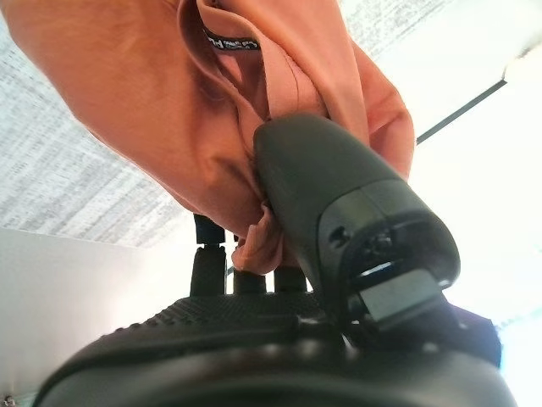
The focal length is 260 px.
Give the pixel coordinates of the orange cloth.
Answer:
(168, 102)

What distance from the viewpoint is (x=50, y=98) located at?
28.12 inches
